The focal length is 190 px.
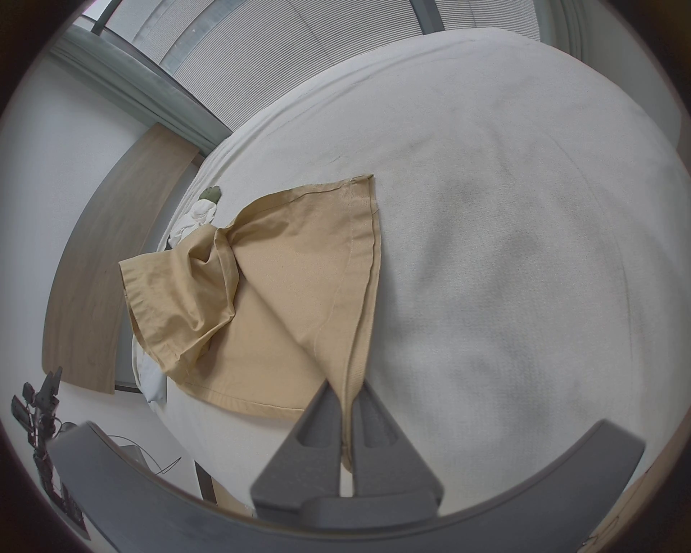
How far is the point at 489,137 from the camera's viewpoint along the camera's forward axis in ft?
0.43

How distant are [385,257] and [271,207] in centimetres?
15.1

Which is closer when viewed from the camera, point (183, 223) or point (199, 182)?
point (183, 223)

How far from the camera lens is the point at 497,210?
4.33 inches

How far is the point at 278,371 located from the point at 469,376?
142mm

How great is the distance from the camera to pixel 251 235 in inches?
8.32

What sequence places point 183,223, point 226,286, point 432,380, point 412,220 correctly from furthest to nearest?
point 183,223 > point 226,286 > point 412,220 > point 432,380

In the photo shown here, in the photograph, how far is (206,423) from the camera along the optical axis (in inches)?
6.65

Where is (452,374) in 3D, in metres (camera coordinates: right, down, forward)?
(0.064, 0.058, 0.093)

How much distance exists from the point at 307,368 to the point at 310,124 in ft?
1.43

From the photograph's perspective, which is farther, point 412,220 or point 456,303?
point 412,220

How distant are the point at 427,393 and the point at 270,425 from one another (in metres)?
0.14

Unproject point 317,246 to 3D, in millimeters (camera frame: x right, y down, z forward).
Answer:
(-25, -28, 168)

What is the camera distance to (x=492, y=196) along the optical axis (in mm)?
114

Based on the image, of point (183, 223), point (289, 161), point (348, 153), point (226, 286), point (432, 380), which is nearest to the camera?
point (432, 380)

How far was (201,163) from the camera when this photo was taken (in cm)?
101.2

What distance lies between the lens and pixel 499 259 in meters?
0.10

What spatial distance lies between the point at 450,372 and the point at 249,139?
773mm

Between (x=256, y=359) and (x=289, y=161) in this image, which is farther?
(x=289, y=161)

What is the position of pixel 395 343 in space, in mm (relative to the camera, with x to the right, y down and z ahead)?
(34, 45, 120)

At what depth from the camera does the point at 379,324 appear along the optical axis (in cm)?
12.8

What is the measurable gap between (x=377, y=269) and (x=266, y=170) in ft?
1.10

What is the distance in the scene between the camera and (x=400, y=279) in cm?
13.2
